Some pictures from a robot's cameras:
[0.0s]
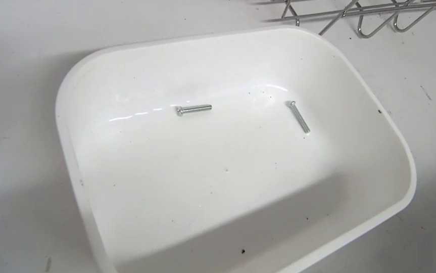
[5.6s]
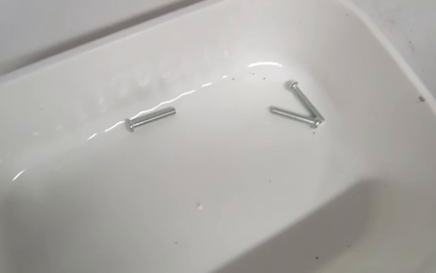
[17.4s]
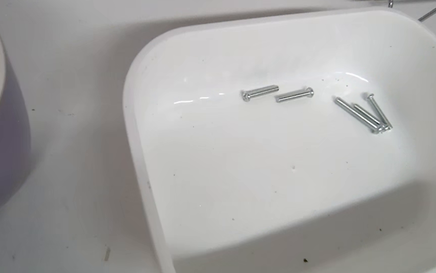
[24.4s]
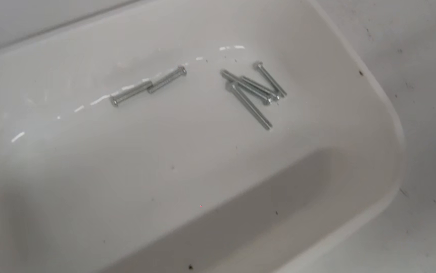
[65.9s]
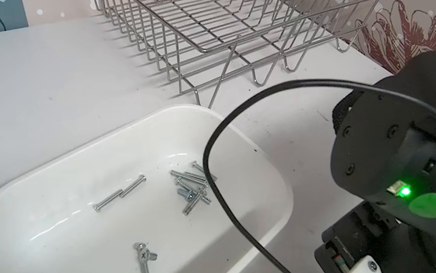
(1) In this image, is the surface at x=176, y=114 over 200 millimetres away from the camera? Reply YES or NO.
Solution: YES
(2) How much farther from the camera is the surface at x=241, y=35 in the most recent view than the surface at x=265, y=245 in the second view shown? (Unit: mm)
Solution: 418 millimetres
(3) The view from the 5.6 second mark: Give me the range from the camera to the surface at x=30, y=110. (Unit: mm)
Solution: 170 millimetres
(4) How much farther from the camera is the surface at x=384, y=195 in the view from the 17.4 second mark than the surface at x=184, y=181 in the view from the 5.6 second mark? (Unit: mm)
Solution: 64 millimetres
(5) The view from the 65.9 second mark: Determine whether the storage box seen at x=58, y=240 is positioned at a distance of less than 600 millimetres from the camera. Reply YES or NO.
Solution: YES
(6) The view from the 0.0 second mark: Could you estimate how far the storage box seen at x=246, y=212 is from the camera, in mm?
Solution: 270 millimetres
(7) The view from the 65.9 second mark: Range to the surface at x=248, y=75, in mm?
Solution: 545 millimetres
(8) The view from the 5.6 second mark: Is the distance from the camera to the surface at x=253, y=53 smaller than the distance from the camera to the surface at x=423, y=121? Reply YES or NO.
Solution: NO
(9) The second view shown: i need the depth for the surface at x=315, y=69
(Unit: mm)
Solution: 236 millimetres
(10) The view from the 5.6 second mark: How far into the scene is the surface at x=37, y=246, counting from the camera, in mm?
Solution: 185 millimetres
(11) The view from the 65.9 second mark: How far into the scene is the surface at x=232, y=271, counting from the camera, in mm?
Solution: 269 millimetres
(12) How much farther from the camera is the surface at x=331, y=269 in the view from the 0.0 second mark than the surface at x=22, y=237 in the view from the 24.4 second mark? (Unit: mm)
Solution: 72 millimetres
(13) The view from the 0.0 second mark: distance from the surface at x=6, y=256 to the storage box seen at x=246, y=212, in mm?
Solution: 165 millimetres
